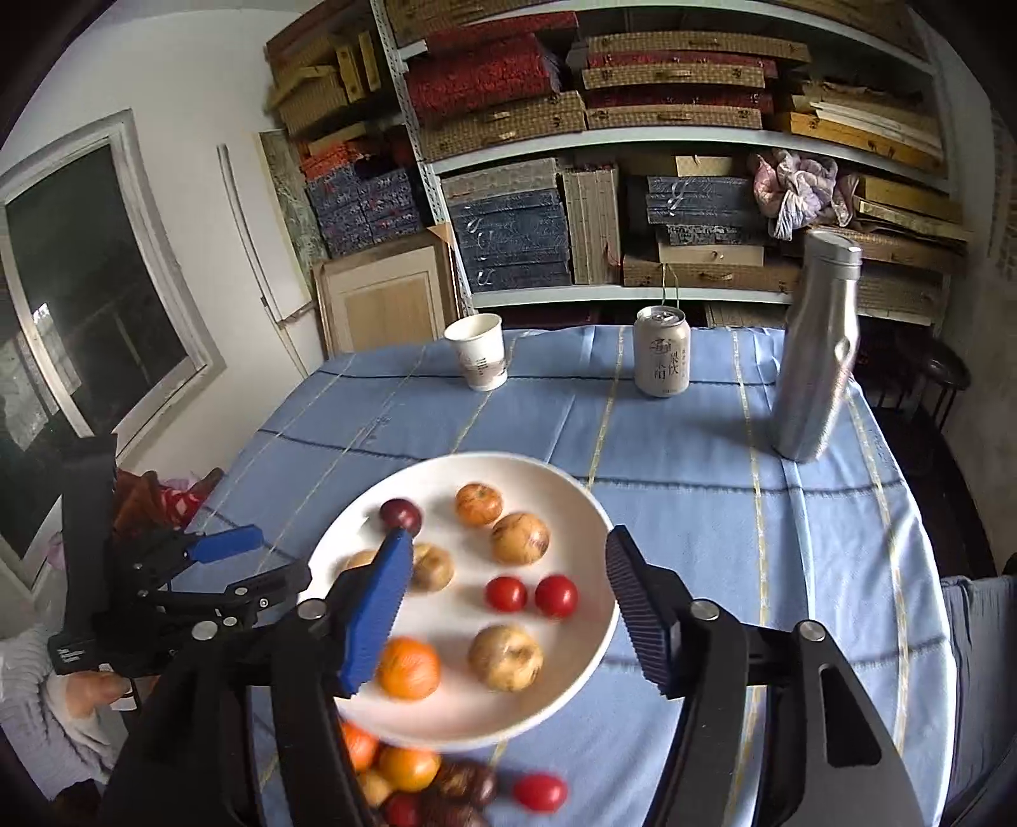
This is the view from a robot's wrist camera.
Please say whether the silver bottle at pixel (817, 347) appears left or right of the drink can at pixel (660, 350) in the photo.
A: right B: left
A
In this wrist-camera image, is the drink can at pixel (660, 350) closer to the camera than the white plate at pixel (571, 674) or farther from it?
A: closer B: farther
B
depth check: moving the paper cup at pixel (478, 350) to the silver bottle at pixel (817, 347), does it go closer to the camera or farther from it?
A: closer B: farther
A
